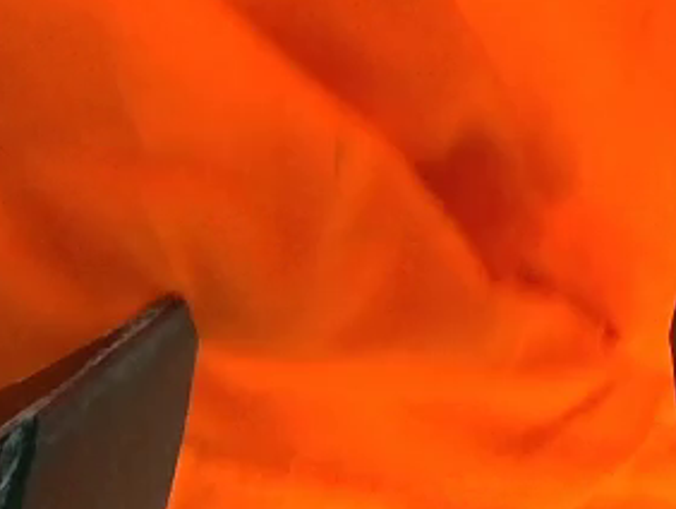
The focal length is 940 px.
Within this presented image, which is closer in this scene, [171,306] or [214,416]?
[171,306]

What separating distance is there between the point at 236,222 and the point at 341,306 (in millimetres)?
24

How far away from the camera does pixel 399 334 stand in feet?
0.556

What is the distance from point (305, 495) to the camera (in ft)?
0.587

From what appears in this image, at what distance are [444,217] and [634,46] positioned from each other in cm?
4.9

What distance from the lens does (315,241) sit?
157 millimetres

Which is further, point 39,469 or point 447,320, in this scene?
point 447,320

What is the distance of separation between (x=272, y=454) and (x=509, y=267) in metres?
0.056

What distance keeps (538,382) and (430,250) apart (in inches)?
1.52

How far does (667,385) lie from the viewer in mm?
197

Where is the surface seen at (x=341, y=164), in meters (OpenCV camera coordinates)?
(0.001, -0.015, 0.154)

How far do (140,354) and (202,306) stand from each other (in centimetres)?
3.2

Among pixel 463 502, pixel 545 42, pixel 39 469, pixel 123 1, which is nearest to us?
pixel 39 469

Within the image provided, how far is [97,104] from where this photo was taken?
14.4 centimetres

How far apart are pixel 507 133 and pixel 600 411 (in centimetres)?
6.4

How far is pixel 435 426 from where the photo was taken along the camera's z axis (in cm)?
18.2

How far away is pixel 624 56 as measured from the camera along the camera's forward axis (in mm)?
170

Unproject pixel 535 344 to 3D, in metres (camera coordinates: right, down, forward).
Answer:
(0.038, 0.017, 0.178)

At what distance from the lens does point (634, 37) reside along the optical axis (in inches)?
6.64

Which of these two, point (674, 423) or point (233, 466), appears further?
point (674, 423)

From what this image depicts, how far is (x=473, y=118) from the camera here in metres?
0.164

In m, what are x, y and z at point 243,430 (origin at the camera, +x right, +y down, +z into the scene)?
(-0.016, 0.031, 0.172)

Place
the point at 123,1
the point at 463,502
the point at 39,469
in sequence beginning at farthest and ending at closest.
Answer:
the point at 463,502 > the point at 123,1 > the point at 39,469
